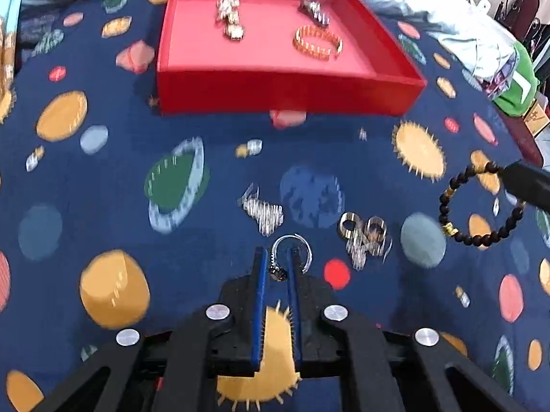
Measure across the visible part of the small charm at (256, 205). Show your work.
Real size ≈ 3.2 cm
Edges: (244, 193), (277, 226)
Size in pixels = √((277 − 244)² + (226 − 193)²) = 47 px
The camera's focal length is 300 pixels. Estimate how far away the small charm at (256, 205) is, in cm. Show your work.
Depth = focal length × real size ÷ size in pixels = 300 × 3.2 ÷ 47 = 20.4 cm
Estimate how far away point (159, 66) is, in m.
0.181
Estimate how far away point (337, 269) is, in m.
0.192
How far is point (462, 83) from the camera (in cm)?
38.7
